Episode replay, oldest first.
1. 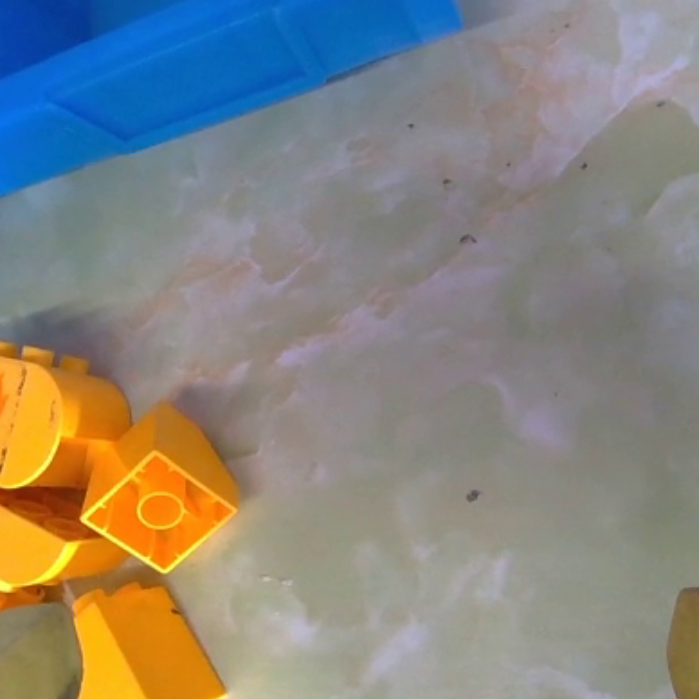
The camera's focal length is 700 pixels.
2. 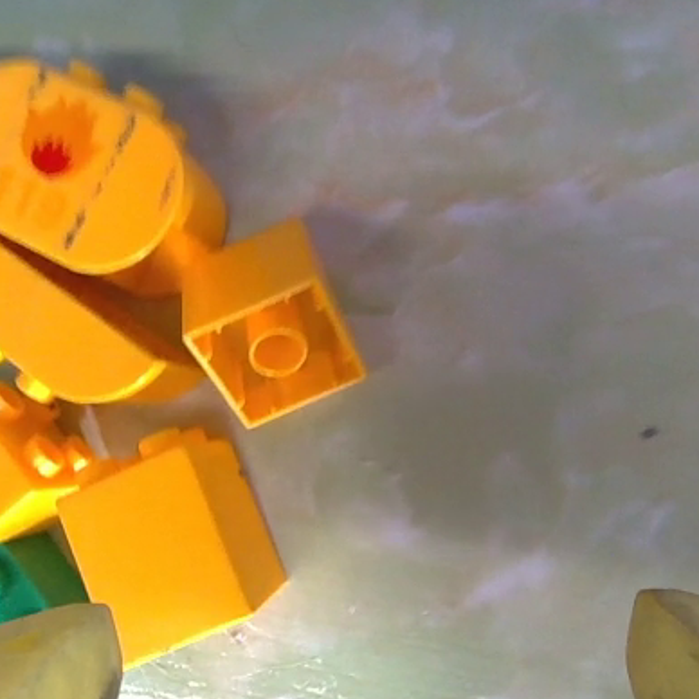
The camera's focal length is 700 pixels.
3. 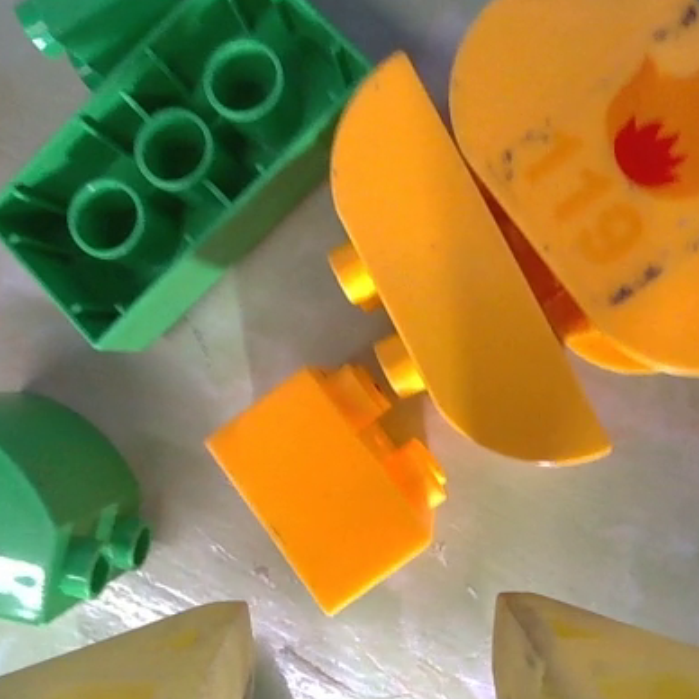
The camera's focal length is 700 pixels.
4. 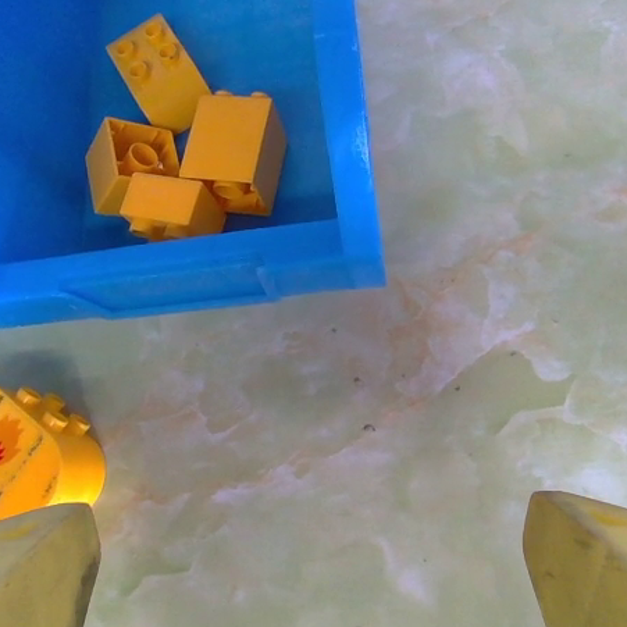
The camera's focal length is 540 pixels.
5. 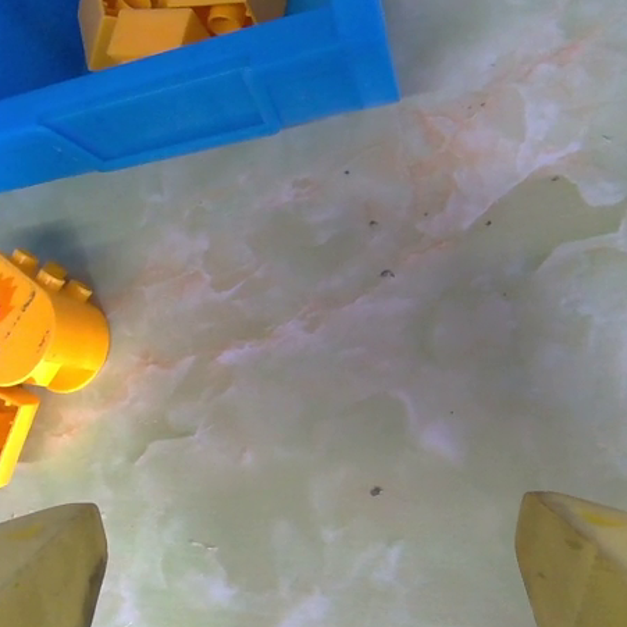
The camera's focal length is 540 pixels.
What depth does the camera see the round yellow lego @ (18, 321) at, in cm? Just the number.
19
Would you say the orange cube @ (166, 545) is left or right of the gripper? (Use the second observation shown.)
left
